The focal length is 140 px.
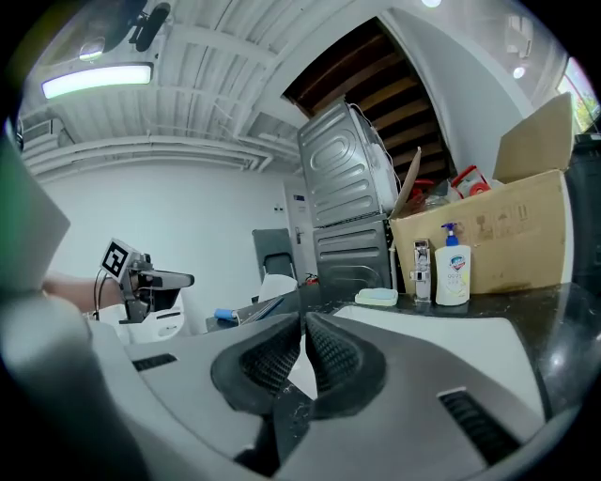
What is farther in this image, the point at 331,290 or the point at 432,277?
the point at 331,290

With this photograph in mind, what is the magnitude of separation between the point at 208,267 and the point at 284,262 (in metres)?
1.188

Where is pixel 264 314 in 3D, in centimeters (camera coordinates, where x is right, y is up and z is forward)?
(-12.1, -23.7, 42.4)

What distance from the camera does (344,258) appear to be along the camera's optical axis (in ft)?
2.869

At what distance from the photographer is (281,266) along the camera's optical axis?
2.369 meters

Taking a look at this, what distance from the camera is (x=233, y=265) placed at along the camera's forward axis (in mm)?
2003

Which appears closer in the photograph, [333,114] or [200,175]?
[333,114]

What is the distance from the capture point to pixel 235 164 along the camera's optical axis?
2.136 m

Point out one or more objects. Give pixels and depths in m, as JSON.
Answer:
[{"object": "squeegee", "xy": [246, 310], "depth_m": 0.467}]

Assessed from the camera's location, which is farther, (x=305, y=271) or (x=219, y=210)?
(x=305, y=271)

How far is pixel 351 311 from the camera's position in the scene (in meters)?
0.426

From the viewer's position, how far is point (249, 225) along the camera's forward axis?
2265mm

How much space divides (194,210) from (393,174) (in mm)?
2351

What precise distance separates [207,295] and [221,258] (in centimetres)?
55.7

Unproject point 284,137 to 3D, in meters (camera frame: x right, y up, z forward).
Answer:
(-0.284, 1.675, 1.981)

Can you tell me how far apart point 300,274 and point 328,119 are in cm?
254.1

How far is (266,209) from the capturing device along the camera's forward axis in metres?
2.528

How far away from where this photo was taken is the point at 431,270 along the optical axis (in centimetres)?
31.7
